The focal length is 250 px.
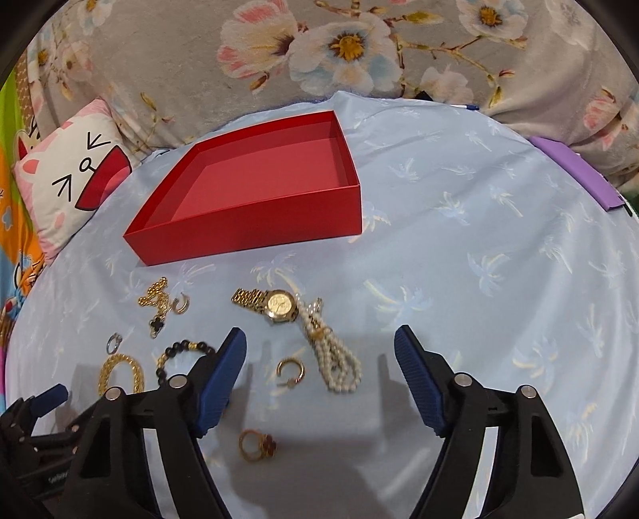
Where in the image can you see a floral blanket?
(360, 52)

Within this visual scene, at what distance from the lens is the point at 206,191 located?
31.2cm

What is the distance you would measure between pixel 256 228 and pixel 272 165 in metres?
0.167

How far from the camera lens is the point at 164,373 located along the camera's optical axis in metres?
0.145

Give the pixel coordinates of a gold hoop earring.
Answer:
(292, 371)

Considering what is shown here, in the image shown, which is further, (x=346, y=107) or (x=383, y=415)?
(x=346, y=107)

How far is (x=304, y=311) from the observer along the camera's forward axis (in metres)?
0.166

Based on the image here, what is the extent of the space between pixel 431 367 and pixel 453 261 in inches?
4.95

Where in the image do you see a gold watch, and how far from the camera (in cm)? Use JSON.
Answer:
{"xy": [276, 306], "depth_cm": 16.4}

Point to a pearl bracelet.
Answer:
(336, 355)

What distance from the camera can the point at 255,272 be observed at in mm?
200

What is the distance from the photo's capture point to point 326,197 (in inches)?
7.11

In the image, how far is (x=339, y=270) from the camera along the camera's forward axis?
19.0cm

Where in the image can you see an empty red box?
[256,200]

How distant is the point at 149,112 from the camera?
16.37 inches

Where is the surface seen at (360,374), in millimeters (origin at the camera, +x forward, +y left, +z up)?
(134, -23, -61)

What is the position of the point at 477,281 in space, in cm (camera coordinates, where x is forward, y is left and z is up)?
(16.2, -11.9, -1.0)

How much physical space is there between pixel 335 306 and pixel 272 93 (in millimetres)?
493

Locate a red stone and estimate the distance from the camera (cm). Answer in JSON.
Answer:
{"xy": [256, 445], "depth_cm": 11.2}

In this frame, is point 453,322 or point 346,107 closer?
point 453,322

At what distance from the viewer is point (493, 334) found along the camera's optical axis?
0.132 meters

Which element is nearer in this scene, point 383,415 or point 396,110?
point 383,415

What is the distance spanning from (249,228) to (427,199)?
17.5 cm
